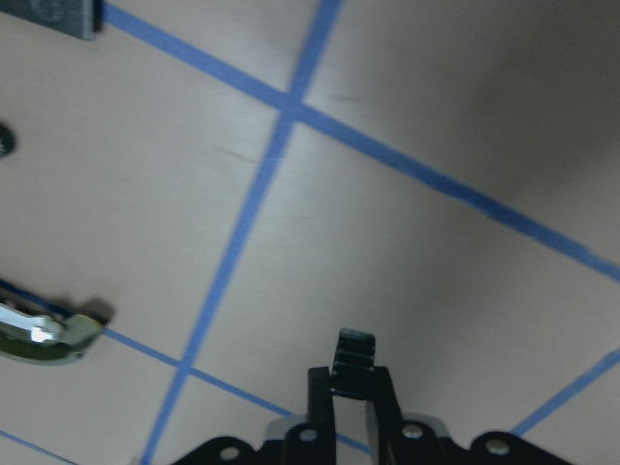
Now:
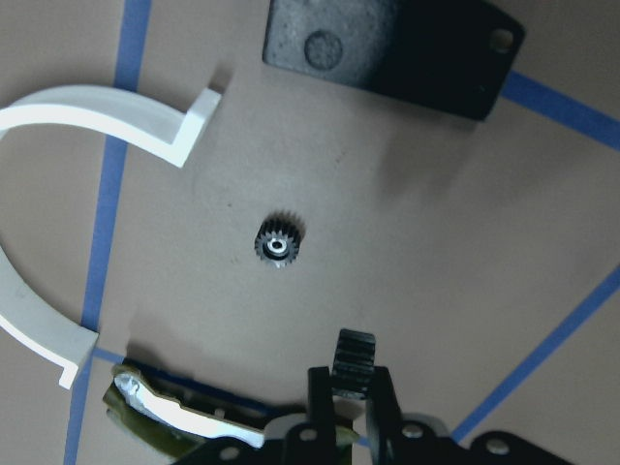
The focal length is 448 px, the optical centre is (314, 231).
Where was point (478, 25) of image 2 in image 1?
out of view
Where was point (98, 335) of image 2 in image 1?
out of view
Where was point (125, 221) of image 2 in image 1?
out of view
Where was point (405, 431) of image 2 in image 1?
on the gripper
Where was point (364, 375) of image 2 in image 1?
on the gripper
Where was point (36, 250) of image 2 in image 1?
out of view
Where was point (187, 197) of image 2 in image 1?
out of view
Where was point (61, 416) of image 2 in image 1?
out of view
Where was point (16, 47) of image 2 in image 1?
out of view
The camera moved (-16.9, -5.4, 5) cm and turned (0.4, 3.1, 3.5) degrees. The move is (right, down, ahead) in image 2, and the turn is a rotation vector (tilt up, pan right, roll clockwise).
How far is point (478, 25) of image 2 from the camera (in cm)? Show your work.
Match in image 1: out of view, so can't triangulate
Depth by eye ≈ 15.0 cm
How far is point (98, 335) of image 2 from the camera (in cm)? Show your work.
Match in image 1: out of view, so can't triangulate
Depth by eye ≈ 26.2 cm
